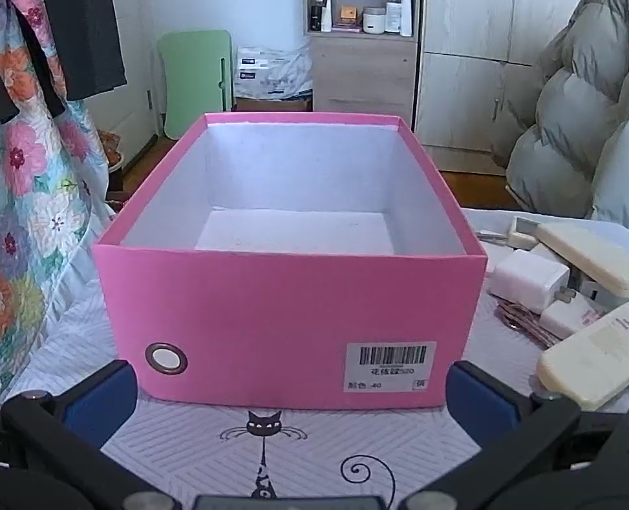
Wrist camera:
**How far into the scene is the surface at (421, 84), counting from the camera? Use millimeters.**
About 1979 mm

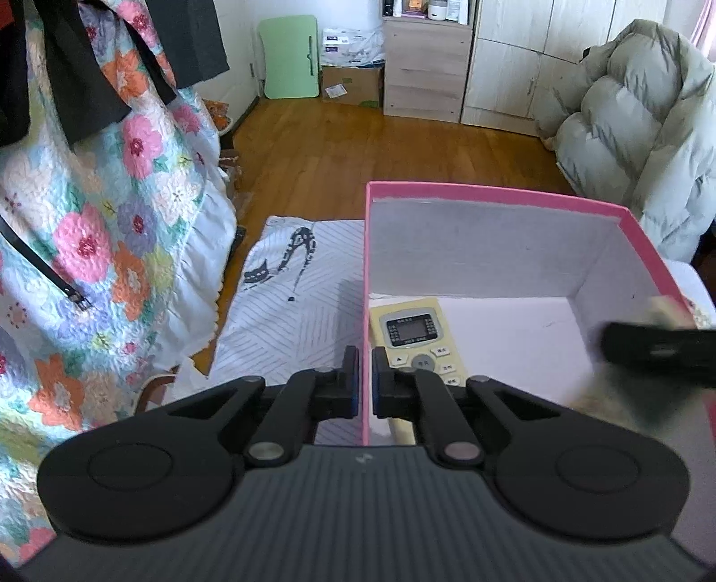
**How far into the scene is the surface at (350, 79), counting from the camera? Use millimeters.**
About 1760 mm

